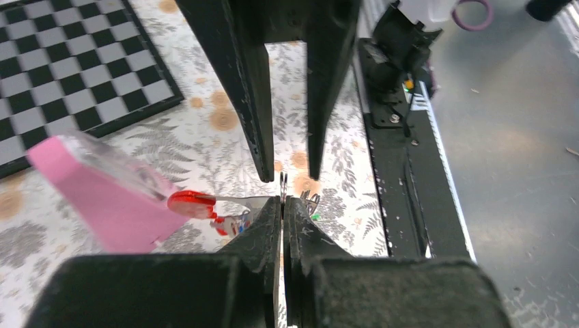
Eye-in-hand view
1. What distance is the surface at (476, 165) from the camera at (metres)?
0.493 metres.
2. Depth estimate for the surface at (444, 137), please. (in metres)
0.508 metres.
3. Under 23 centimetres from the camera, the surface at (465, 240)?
No.
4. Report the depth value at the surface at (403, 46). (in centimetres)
41.2 centimetres.
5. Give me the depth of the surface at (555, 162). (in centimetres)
51.2 centimetres.
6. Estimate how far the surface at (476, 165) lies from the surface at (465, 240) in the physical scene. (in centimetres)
13.7 centimetres.
